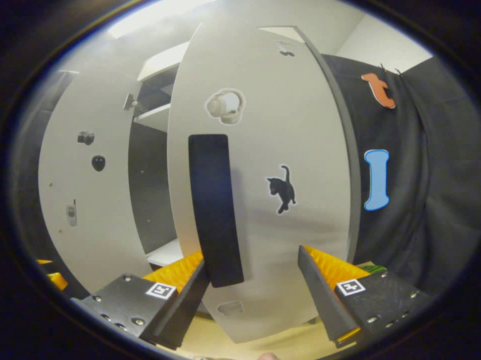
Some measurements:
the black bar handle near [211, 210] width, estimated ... 31 mm.
